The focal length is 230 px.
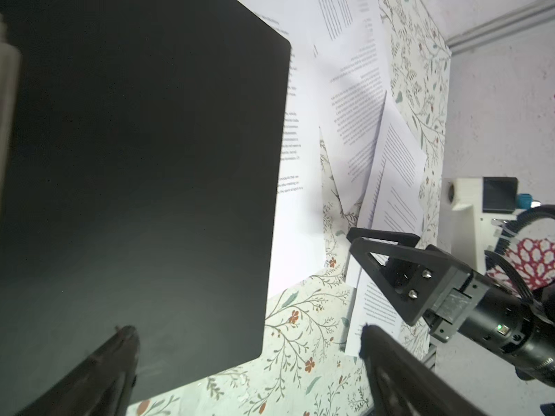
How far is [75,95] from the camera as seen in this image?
0.126 metres

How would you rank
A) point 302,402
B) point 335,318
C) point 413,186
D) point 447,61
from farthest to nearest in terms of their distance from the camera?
1. point 447,61
2. point 413,186
3. point 335,318
4. point 302,402

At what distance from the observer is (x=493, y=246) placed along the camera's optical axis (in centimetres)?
24.3

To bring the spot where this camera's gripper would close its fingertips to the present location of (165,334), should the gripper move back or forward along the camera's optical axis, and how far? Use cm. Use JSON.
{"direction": "forward", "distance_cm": 7.7}

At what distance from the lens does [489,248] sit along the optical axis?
0.797ft

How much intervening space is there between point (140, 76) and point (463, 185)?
293 millimetres

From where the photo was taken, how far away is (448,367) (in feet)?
2.151

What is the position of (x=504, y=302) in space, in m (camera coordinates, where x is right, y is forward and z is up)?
(0.203, 0.234, -0.079)

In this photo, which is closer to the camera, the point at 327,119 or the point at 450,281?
the point at 450,281

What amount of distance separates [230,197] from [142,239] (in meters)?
0.077

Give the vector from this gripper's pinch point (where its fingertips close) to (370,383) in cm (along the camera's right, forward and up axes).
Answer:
(4.7, 0.1, -1.4)

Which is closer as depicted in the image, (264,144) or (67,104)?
(67,104)

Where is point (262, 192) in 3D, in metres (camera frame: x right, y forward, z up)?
(-0.017, 0.230, 0.015)

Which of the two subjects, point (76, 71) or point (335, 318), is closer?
point (76, 71)

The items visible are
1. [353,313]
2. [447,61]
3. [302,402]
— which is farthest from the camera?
[447,61]

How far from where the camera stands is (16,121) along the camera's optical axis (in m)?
0.109

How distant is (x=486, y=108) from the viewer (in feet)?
2.063

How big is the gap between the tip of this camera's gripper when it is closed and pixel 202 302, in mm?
114

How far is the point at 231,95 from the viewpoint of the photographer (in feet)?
0.658

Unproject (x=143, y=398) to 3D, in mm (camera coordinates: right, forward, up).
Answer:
(-99, 163, -132)

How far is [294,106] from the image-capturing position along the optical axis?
25.6cm

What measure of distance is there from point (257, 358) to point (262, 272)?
0.085 meters

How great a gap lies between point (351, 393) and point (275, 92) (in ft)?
1.388

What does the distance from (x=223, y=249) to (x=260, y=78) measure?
15.5 centimetres

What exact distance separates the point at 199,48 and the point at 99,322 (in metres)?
0.200

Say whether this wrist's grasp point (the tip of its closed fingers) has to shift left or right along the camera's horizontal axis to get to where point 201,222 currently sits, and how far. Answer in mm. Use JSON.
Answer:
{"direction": "left", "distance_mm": 52}

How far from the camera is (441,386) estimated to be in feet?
0.218
